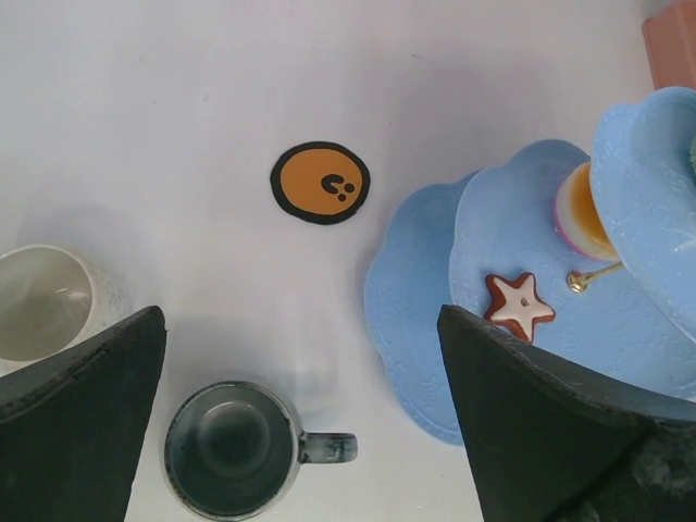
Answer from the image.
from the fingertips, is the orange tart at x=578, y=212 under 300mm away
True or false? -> True
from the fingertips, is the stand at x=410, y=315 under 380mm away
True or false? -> True
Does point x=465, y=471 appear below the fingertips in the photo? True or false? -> True
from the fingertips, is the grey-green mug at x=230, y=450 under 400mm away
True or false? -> True
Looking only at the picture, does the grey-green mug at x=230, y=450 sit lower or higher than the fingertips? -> Lower
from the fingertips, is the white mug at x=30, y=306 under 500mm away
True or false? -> True
